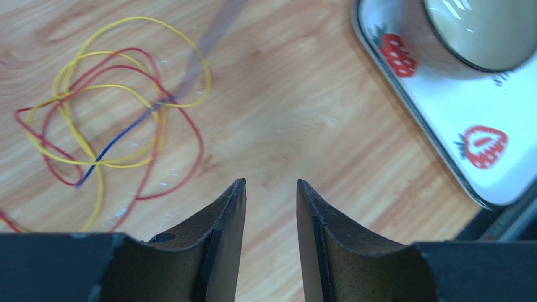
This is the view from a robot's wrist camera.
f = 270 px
Operator: From the bowl at 468,38, is the gripper toward the left or right edge of the image? Return JSON.
Robot: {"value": "left"}
Operator: Relative to the gripper, is the white strawberry tray at 474,114 positioned on the left or the right in this image? Return JSON.
Robot: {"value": "right"}
Operator: Looking at the frame, which way is the bowl at 468,38 from the white strawberry tray at 474,114, up or down? Return JSON.
Robot: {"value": "up"}
